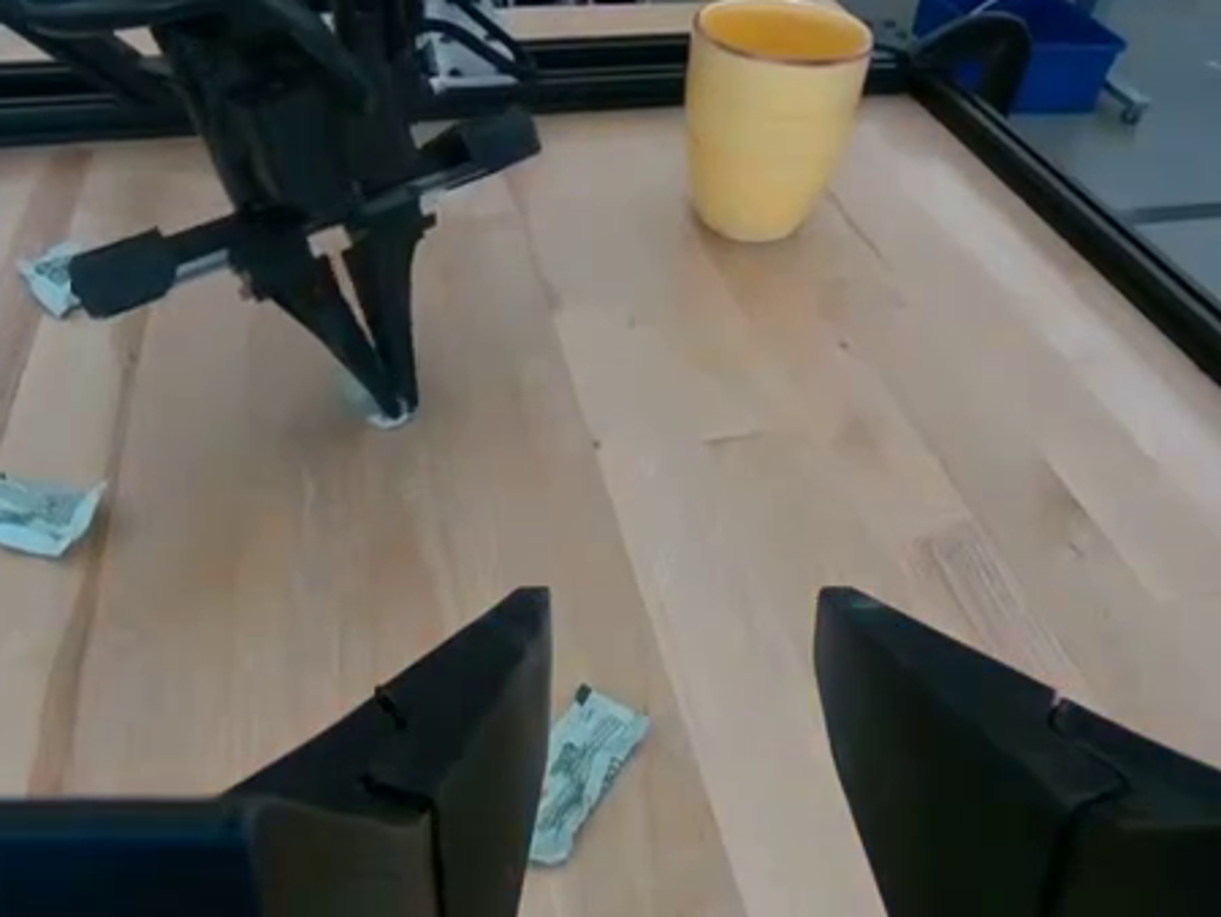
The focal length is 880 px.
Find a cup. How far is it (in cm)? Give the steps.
Location: (782, 77)
Endpoints: (687, 108), (848, 131)
Span in pixels = sqrt((848 - 687)**2 + (131 - 108)**2) = 163 px
True span ~ 8.0 cm
Distance from the camera = focal length * true span / span in pixels = 880 * 8.0 / 163 = 43.2 cm
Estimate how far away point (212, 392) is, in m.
0.38
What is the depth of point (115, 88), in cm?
50.9
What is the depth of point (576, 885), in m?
0.25
